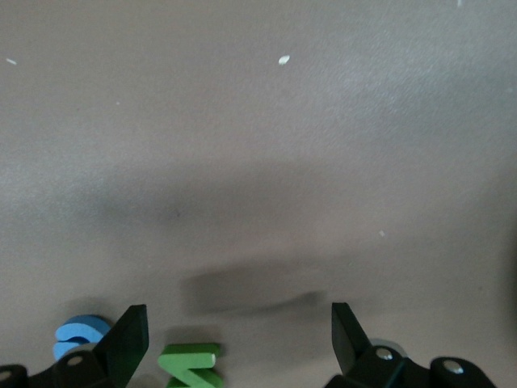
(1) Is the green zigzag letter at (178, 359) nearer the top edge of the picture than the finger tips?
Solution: no
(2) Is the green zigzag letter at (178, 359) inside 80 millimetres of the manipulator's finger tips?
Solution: yes
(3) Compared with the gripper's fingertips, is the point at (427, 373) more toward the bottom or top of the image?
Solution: bottom
